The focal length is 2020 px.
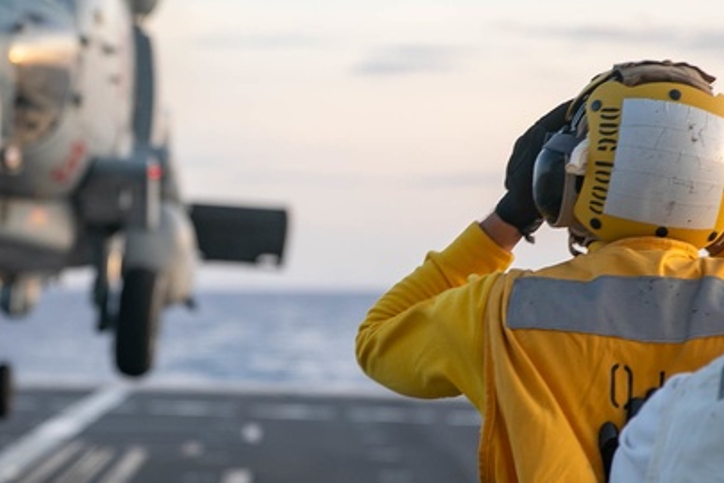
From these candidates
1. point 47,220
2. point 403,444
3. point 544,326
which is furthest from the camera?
point 403,444

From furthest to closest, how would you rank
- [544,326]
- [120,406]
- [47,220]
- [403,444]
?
[120,406] > [403,444] > [47,220] > [544,326]

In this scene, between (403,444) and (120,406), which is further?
(120,406)

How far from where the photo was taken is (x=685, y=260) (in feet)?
12.3

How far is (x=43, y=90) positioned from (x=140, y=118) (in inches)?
121

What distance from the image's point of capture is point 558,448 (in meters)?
3.57

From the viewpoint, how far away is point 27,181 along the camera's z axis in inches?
581

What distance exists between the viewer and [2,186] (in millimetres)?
14700

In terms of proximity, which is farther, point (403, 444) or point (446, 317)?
point (403, 444)

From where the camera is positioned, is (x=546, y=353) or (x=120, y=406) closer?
(x=546, y=353)

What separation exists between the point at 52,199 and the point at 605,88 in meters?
12.1

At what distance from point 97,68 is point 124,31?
1.10 meters

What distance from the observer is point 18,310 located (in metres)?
18.0

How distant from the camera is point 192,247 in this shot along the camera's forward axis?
56.4 feet

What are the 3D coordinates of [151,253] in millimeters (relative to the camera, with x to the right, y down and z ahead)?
(-1706, 93, 16264)

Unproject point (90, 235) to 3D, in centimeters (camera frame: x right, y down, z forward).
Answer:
(-225, -5, 1660)

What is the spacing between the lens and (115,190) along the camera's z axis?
1594 centimetres

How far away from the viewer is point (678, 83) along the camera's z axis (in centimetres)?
376

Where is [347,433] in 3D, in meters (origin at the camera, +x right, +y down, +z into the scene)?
(-0.19, 2.52, 26.47)

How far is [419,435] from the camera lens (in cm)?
2657

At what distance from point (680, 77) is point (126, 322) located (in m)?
12.7

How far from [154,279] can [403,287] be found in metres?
12.4

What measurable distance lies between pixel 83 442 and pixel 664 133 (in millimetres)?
20773
